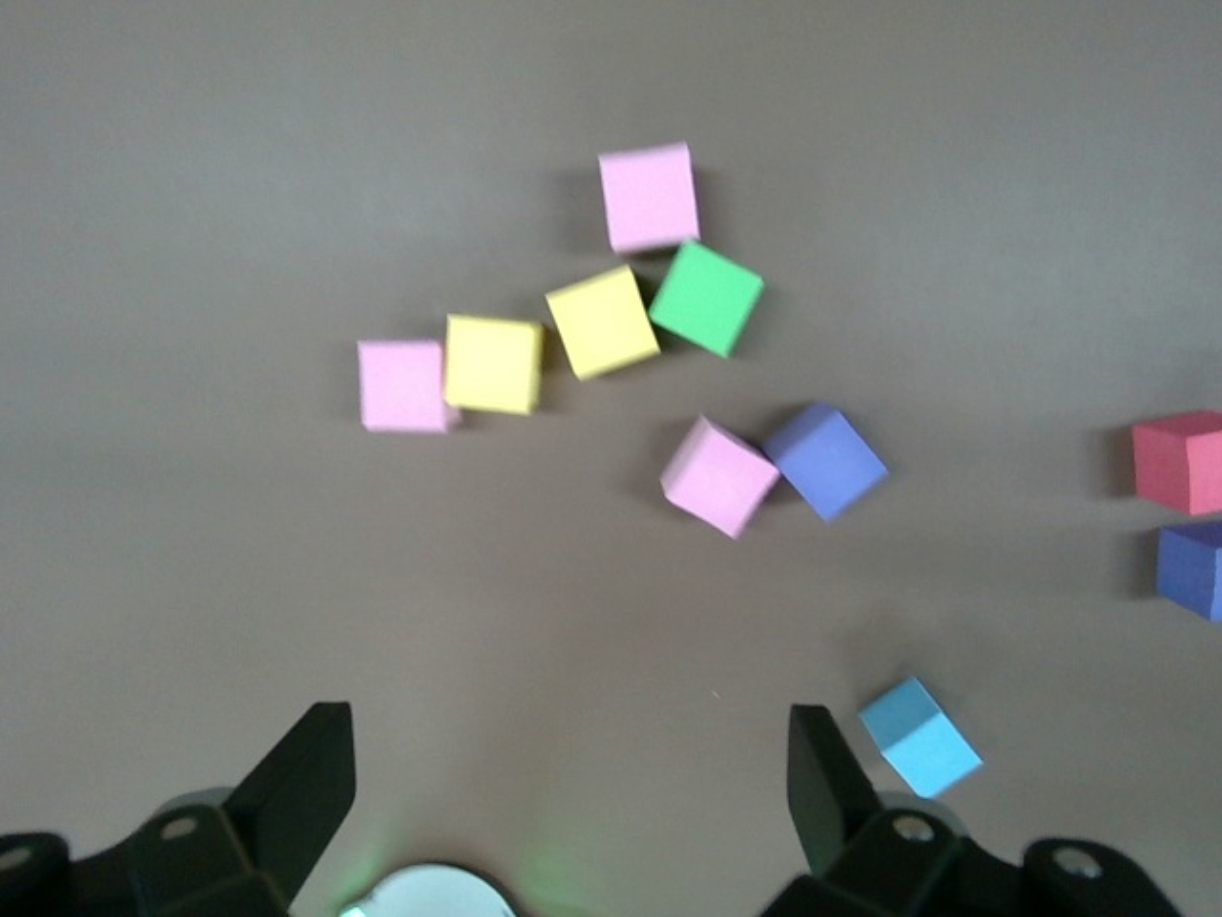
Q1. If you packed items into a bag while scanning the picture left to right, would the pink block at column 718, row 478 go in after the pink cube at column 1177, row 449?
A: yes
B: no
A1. B: no

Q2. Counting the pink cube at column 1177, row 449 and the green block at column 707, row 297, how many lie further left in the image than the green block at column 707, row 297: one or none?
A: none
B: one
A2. A: none

